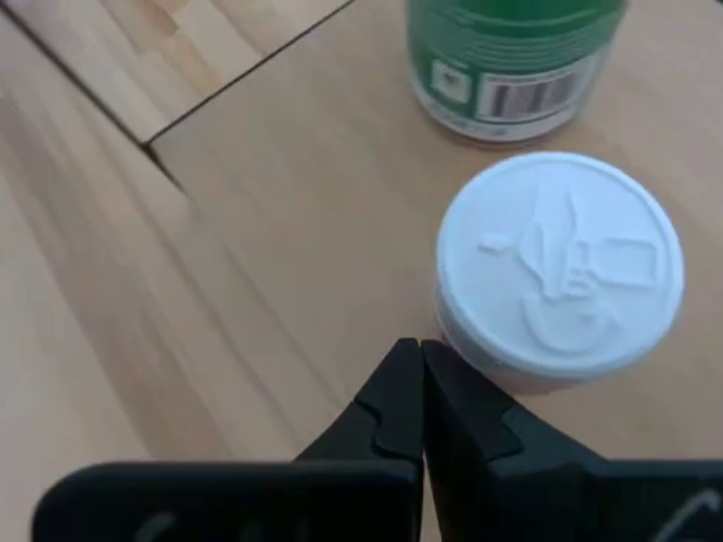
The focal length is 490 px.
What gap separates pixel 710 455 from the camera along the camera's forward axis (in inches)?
5.11

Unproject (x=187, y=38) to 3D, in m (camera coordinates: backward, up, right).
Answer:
(-0.264, 0.125, -0.093)

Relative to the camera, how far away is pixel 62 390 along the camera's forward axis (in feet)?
0.69

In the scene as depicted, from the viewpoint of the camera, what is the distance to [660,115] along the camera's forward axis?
163mm

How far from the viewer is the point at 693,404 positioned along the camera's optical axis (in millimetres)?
134

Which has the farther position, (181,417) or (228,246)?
(181,417)

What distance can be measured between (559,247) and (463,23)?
0.06m

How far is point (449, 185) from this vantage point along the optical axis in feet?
0.54

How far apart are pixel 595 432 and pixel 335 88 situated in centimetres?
14.7

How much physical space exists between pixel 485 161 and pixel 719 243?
0.08 m

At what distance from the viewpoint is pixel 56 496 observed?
0.117 feet

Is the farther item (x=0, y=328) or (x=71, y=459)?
(x=0, y=328)

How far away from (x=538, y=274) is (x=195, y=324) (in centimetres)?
16.2

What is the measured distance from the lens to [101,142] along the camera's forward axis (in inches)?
9.85

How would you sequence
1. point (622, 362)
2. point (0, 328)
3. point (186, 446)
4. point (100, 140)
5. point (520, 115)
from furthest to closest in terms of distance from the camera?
point (100, 140), point (0, 328), point (186, 446), point (520, 115), point (622, 362)

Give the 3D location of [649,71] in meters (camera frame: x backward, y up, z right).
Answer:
(-0.169, 0.071, 0.102)

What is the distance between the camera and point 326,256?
0.17 m

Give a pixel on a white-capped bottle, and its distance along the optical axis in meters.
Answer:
[559,264], 0.090 meters
